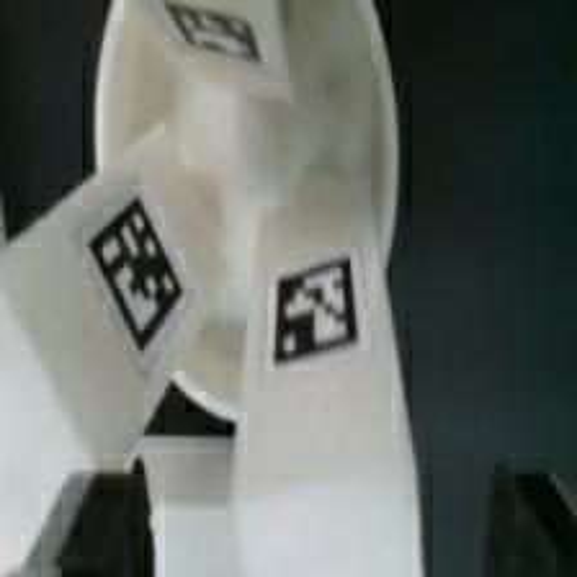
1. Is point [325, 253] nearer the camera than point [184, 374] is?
yes
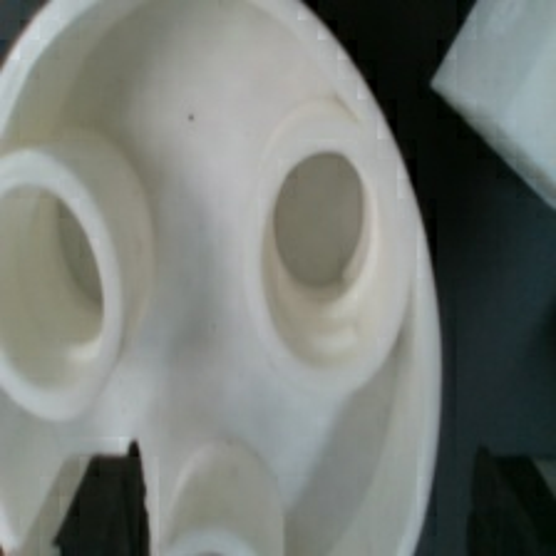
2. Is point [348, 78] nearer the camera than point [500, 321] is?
yes
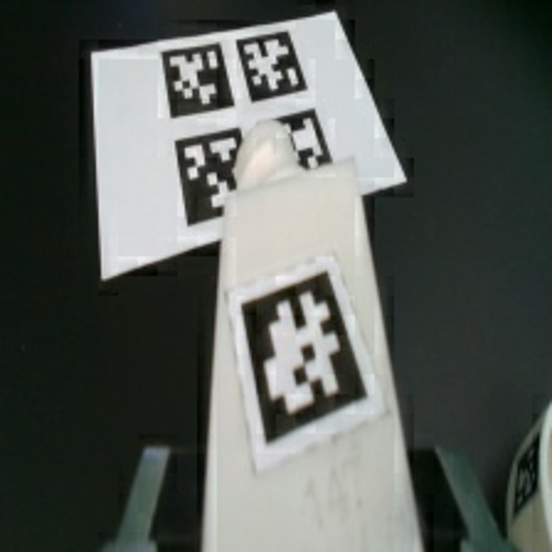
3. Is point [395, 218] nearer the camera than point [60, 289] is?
no
